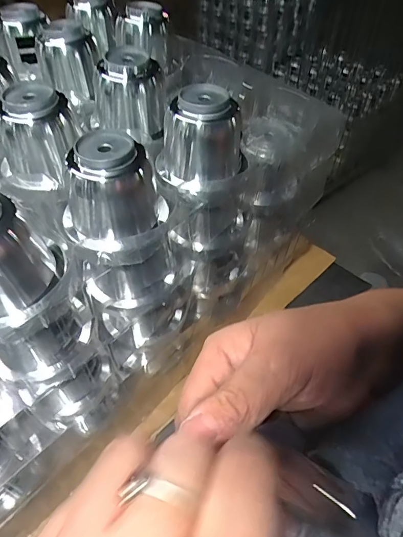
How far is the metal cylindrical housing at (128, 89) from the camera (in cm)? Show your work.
Opposite edges: (133, 46), (133, 137)
Actual size ≈ 9.5 cm
Size in pixels = 137 - 46 = 91 px
Focal length ≈ 410 px
Distance from the camera = focal length * actual size / size in pixels = 410 * 9.5 / 91 = 42.8 cm
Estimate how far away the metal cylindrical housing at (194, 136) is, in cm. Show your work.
Opposite edges: (198, 83), (198, 189)
Actual size ≈ 9.9 cm
Size in pixels = 189 - 83 = 106 px
Distance from the camera = focal length * actual size / size in pixels = 410 * 9.9 / 106 = 38.3 cm
